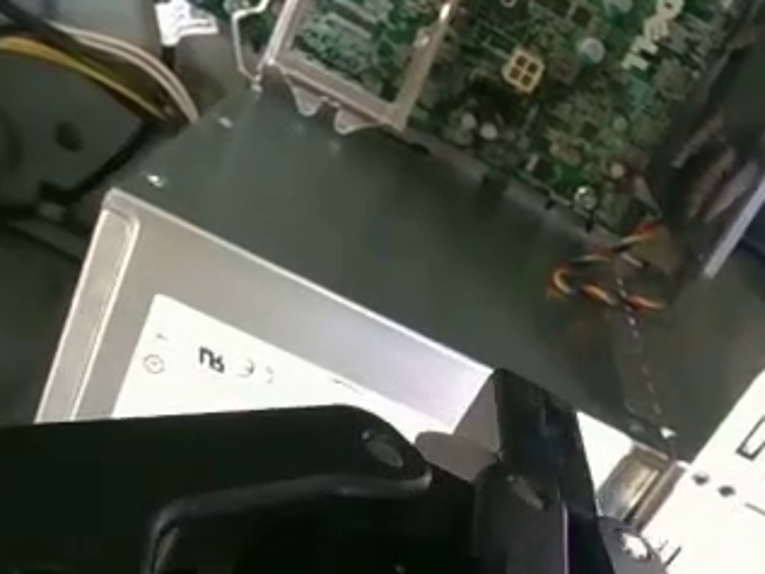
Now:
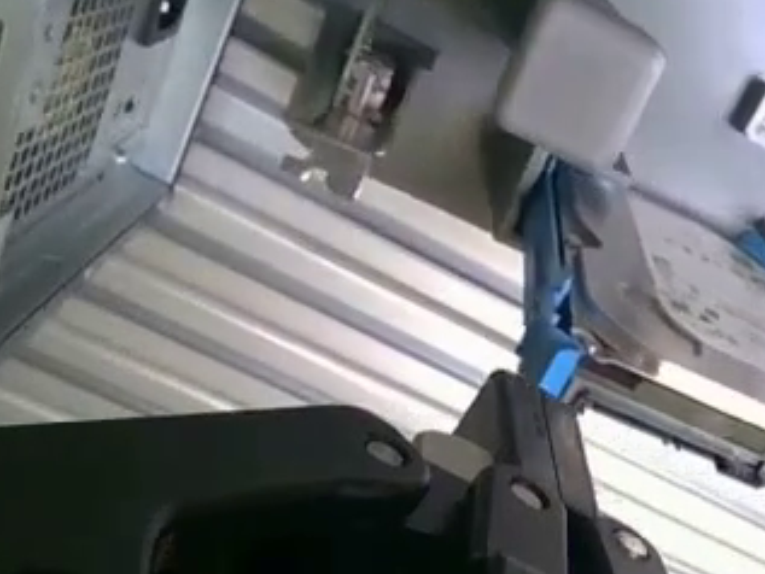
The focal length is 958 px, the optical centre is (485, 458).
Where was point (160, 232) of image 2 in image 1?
hidden
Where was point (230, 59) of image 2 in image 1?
hidden
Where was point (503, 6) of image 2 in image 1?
out of view
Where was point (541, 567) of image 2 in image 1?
on the gripper
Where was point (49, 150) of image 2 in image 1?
hidden
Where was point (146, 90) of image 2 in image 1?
hidden
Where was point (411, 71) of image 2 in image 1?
out of view
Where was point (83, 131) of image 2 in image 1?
hidden
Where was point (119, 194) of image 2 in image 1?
hidden
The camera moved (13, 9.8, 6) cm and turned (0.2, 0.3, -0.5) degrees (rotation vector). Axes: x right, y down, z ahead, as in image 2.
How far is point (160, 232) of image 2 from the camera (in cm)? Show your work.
Same point in image 1: hidden, so can't triangulate
Estimated depth ≈ 36.3 cm
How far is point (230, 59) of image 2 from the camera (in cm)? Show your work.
Same point in image 1: hidden, so can't triangulate
Estimated depth ≈ 32.9 cm
